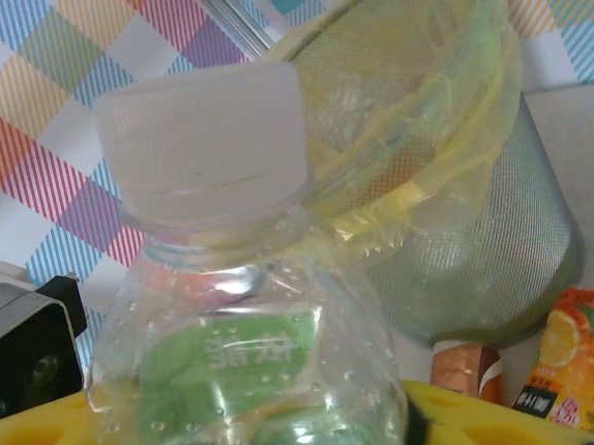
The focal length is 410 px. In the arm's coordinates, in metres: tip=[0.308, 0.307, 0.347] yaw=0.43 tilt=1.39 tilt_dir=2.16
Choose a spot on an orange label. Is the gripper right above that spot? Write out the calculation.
Orange label: pixel (558, 392)
Where the gripper would land: (264, 403)
Gap right in the picture ~ 0.036 m
Gap up in the picture ~ 0.105 m
Picture right, in the arm's axes = (cos(yaw), sin(yaw)) = (cos(0.43), sin(0.43)) = (0.909, 0.417)
Picture up, in the arm's axes = (-sin(yaw), cos(yaw)) = (-0.417, 0.909)
Move = gap right * picture right + gap up * picture up = 0.036 * (0.909, 0.417) + 0.105 * (-0.417, 0.909) = (-0.011, 0.110) m
Target = tip + move = (0.308, 0.307) + (-0.011, 0.110) = (0.297, 0.417) m
Distance to move = sqrt((-0.011)**2 + 0.110**2) = 0.111 m
Lined up (within 0.02 m)? 0.111 >= 0.02, so no
